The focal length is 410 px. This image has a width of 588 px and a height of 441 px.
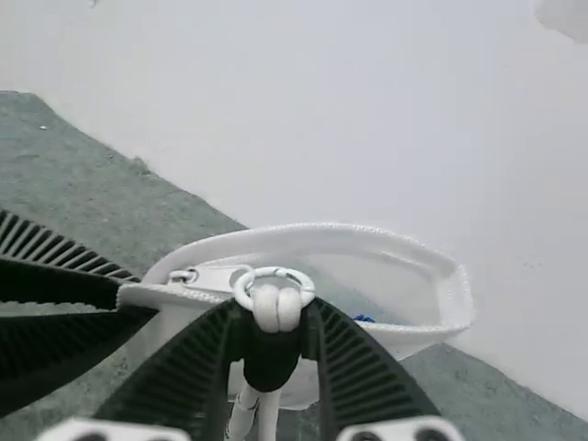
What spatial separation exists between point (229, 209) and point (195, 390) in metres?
0.46

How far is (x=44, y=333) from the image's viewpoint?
13.1cm

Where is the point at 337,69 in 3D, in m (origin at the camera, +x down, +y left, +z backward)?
(-0.162, -0.038, -0.444)

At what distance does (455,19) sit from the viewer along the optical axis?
387mm

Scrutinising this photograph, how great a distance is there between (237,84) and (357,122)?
15.4 centimetres

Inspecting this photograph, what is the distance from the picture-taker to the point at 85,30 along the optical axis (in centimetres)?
57.7

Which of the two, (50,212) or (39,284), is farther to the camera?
(50,212)

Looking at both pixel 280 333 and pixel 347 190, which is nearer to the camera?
pixel 280 333

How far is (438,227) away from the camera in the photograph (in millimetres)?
438

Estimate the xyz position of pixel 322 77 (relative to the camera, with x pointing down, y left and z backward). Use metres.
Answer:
(-0.156, -0.023, -0.451)

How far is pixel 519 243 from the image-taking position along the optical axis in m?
0.41

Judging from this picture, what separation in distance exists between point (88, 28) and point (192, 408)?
0.64m

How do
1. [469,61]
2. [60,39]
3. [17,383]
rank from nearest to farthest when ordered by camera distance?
[17,383], [469,61], [60,39]

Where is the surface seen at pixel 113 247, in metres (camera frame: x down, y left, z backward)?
(0.026, 0.185, -0.407)

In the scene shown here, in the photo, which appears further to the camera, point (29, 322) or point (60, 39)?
point (60, 39)

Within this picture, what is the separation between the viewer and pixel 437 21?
1.291 ft

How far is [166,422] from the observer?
77mm

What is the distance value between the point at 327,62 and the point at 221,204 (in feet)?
0.72

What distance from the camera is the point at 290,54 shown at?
0.46m

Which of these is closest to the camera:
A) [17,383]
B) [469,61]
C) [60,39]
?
[17,383]

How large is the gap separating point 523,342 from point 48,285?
0.44 m

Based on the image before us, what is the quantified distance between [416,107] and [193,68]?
275 millimetres

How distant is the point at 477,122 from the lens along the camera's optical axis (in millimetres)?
398
